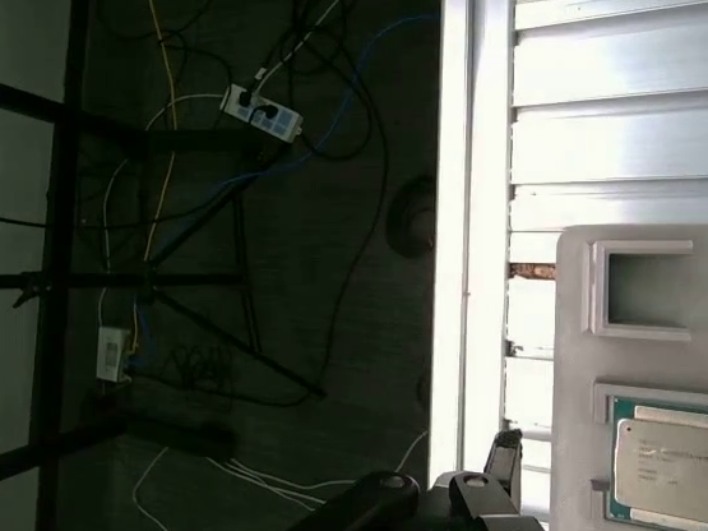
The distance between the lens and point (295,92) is 98.8 centimetres.
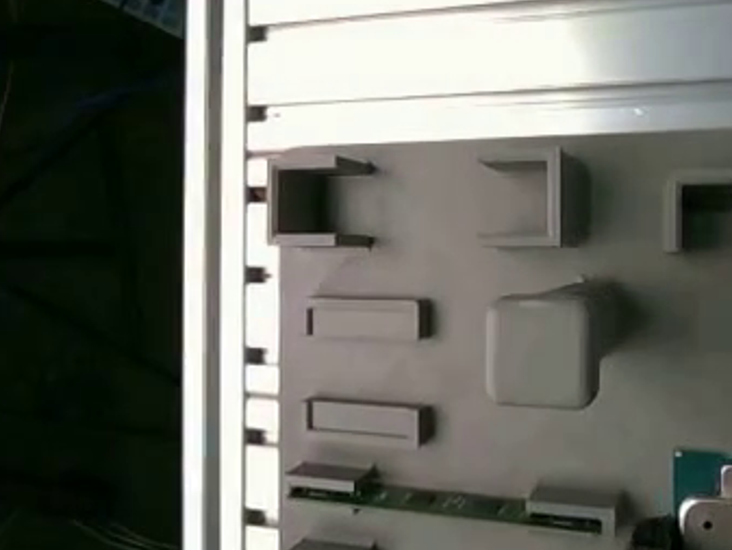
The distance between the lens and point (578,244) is 30.4 centimetres.
